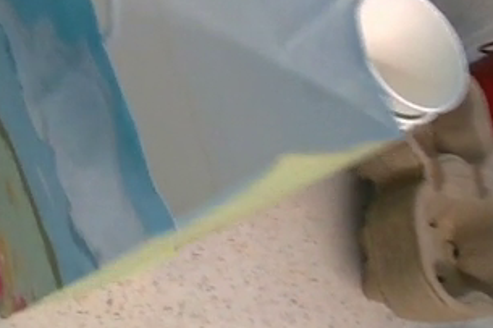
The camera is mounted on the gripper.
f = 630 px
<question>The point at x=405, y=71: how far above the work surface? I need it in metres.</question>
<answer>0.159 meters</answer>
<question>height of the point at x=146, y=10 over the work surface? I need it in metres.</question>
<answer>0.126 meters</answer>
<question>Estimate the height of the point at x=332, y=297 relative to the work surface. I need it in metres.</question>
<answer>0.000 meters</answer>
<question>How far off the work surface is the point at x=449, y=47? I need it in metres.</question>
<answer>0.190 meters</answer>
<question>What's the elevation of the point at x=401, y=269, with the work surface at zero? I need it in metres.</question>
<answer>0.074 meters</answer>
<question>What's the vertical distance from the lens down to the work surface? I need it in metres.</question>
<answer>0.439 meters</answer>
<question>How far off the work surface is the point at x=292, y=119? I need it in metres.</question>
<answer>0.206 meters</answer>
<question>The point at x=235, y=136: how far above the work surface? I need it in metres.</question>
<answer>0.158 meters</answer>
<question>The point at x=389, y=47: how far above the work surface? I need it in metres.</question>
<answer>0.162 meters</answer>
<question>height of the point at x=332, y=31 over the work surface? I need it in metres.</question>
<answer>0.253 meters</answer>
